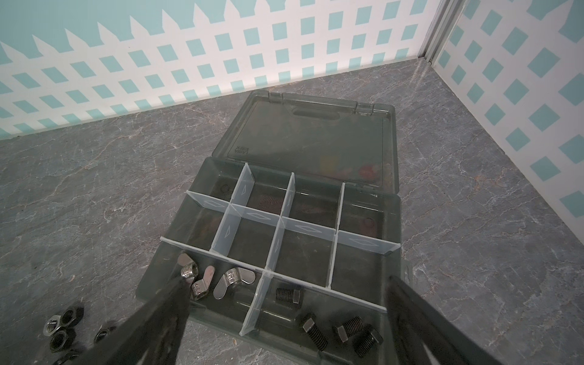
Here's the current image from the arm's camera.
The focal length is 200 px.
- is the dark grey plastic box at (396,218) closer than 200 millimetres to the camera
- No.
- Work out how far the spot at pixel (139,160) is from the camera's viewpoint.
- 413 millimetres from the camera.
- What's the depth of the spot at pixel (82,252) in this frame?
- It's 328 millimetres away.
- How far back from the lens is the spot at pixel (471,131)?
- 373 millimetres, roughly.
- How much distance separates the camera from the spot at pixel (238,96)?
- Looks like 483 millimetres.
- In this picture, how far from the camera is the spot at pixel (228,308)?
- The spot at pixel (228,308) sits about 271 millimetres away.
- Estimate how far the spot at pixel (93,229) lies from the spot at pixel (471,131) in the physical scene.
- 687 millimetres or so.
- i need the depth for the spot at pixel (93,229)
- That's 347 millimetres.
